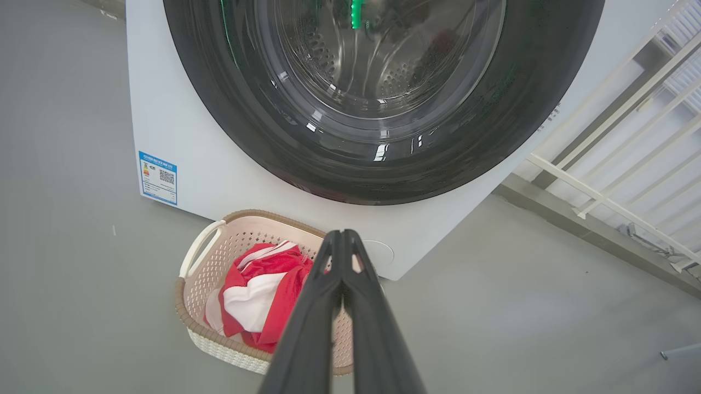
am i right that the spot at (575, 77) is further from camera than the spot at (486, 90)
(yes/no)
no

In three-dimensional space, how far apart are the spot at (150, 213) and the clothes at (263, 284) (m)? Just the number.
0.286

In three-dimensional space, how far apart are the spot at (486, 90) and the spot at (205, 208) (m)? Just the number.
0.541

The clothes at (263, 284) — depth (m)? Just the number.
0.423

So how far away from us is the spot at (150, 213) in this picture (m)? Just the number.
0.505

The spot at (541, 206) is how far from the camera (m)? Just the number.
1.464

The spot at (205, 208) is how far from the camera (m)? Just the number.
0.538

